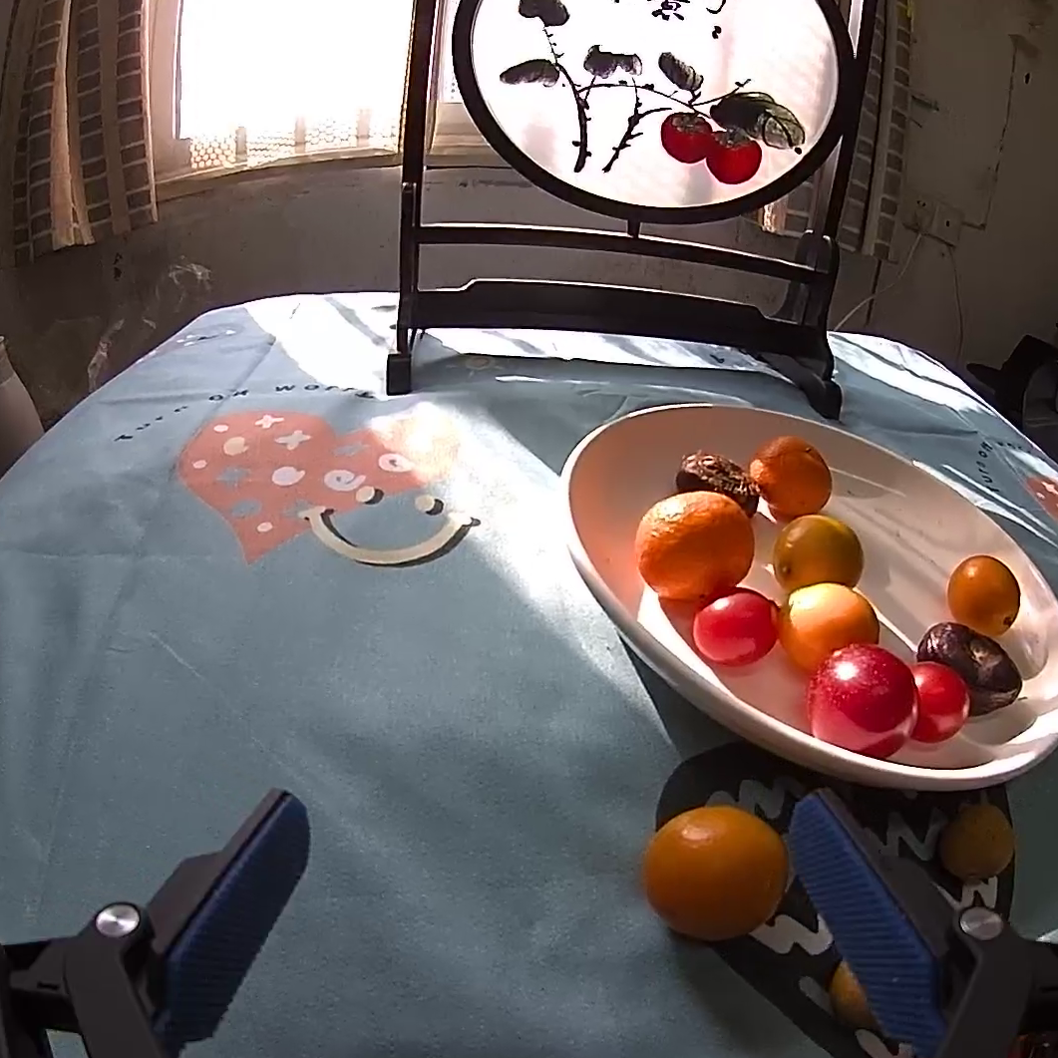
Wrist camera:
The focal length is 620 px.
Operator: Am I right that the dull orange fruit at (694, 538) is wider than 0.021 m?
Robot: yes
Operator: closer one? the black stand at (794, 345) / the dull orange fruit at (694, 538)
Robot: the dull orange fruit
Operator: Distance from the white plate at (915, 526) to the black stand at (794, 345)?
Robot: around 0.243 m
